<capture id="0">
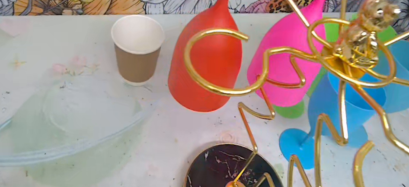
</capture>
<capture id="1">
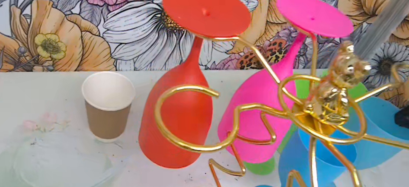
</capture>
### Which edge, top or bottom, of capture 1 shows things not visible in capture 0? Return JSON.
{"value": "top"}

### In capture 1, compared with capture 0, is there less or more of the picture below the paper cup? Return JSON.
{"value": "less"}

